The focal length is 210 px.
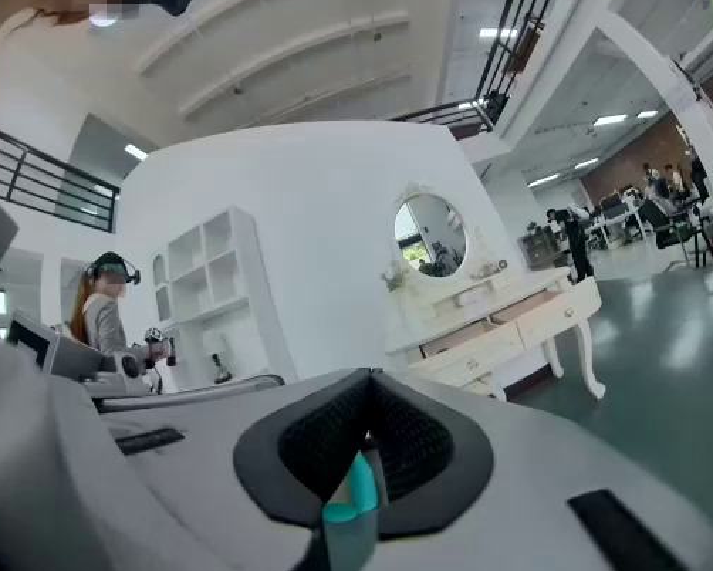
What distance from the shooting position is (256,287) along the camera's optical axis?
1293mm

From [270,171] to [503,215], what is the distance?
4.188 metres

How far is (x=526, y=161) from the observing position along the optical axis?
3147mm

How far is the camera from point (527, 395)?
1.032 metres

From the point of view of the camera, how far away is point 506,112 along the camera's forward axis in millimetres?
2029

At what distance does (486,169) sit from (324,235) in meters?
3.825

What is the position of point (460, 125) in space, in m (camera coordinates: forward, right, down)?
(2.751, 1.733, -2.666)

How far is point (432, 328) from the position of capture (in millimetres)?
918

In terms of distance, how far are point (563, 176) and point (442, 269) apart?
5.985 meters

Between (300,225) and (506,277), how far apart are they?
1335 millimetres

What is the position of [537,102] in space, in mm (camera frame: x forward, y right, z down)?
(1501, 2180, -2168)

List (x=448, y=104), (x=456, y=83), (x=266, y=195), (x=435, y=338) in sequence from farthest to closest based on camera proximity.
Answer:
(x=456, y=83) > (x=448, y=104) > (x=266, y=195) > (x=435, y=338)

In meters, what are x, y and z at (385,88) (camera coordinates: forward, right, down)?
(3.790, 0.607, -4.613)

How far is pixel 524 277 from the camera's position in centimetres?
102.4

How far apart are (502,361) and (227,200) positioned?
2.009m

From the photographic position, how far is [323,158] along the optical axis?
4.598 feet

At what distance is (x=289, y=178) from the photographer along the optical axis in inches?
56.95

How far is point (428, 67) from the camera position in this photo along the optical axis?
3031 mm

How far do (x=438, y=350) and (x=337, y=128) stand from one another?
5.442 ft

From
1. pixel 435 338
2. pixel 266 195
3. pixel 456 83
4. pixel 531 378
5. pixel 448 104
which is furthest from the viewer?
pixel 456 83

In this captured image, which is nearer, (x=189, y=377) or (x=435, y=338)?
(x=435, y=338)

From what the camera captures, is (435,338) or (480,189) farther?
(480,189)

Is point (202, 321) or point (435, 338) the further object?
point (202, 321)
